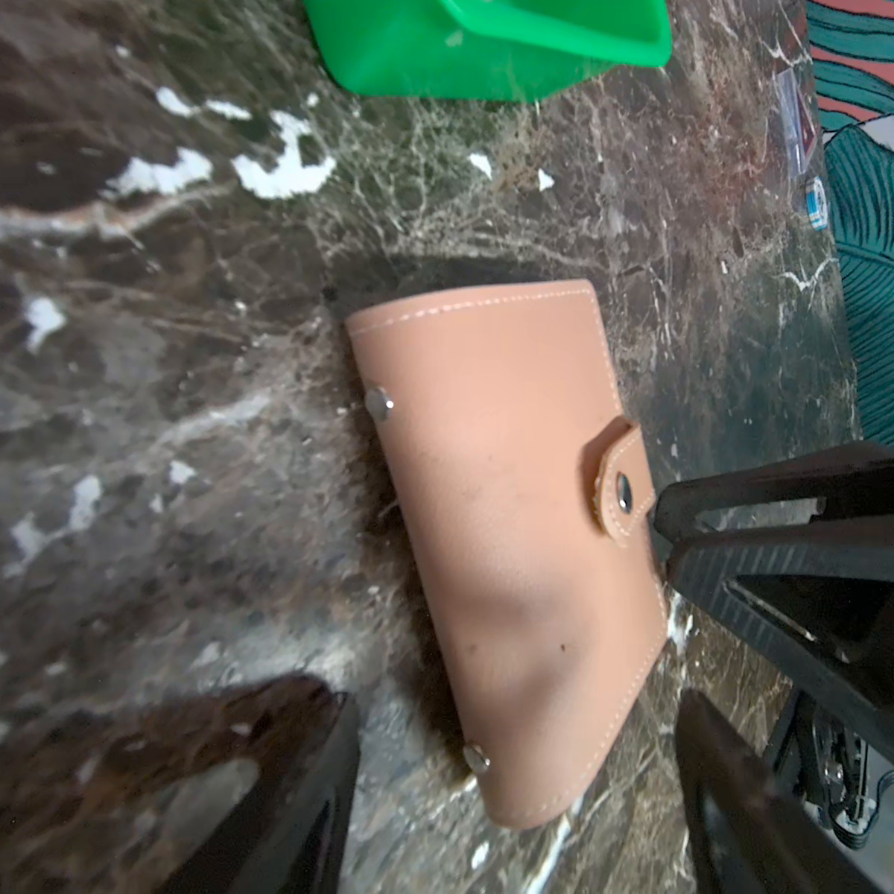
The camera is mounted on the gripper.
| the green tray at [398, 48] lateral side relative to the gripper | left |
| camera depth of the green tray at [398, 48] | 9.3 cm |
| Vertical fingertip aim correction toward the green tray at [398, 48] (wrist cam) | up |
